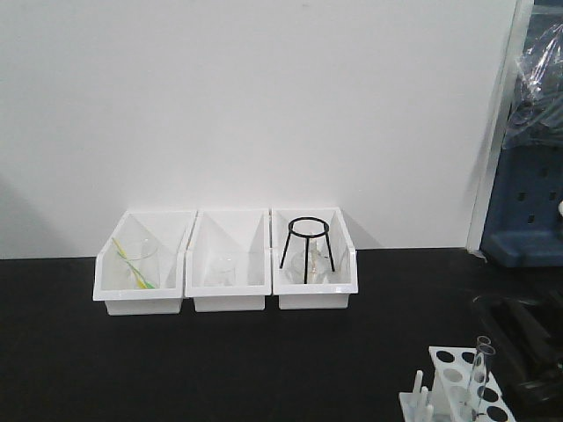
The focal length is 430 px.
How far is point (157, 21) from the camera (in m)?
0.80
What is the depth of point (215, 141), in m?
0.89
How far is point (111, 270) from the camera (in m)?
0.81
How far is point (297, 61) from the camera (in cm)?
83.5
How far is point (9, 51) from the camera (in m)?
0.80
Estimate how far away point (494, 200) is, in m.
0.95
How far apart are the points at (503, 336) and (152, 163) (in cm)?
73.0
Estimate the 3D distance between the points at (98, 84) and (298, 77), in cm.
39.1
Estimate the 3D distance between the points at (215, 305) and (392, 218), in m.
0.44
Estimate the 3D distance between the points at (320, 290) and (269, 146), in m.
0.32
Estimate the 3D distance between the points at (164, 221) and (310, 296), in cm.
37.2
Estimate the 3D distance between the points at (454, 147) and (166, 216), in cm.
64.1
